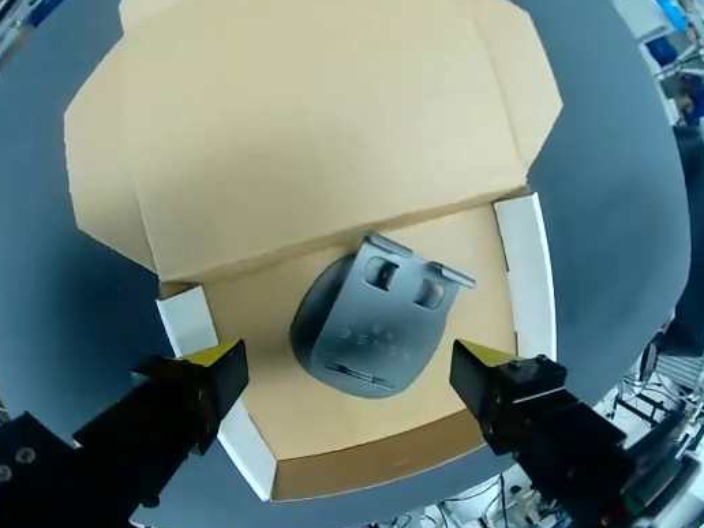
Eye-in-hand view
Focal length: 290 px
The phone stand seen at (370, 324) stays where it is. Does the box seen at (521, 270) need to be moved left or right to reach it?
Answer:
left
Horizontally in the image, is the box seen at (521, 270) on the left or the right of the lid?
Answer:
right
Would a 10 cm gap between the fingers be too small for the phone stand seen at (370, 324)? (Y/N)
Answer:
N
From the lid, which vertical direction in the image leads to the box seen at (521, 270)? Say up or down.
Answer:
down
